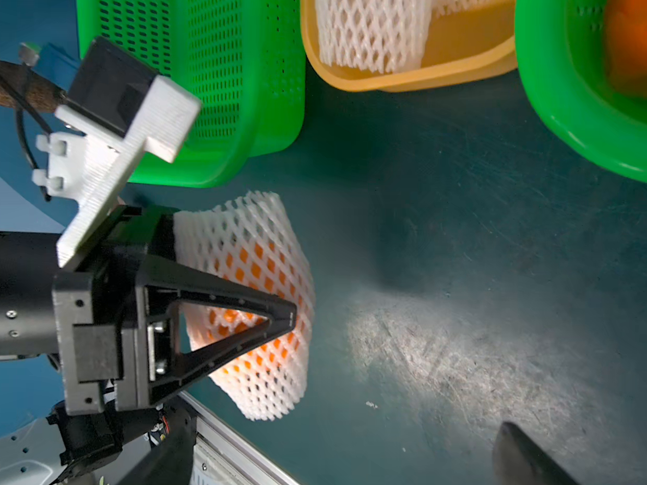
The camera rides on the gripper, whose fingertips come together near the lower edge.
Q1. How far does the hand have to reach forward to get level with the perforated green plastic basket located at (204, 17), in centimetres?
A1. About 39.6cm

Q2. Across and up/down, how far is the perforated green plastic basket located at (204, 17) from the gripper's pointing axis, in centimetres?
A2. Left by 15.0cm and up by 13.2cm

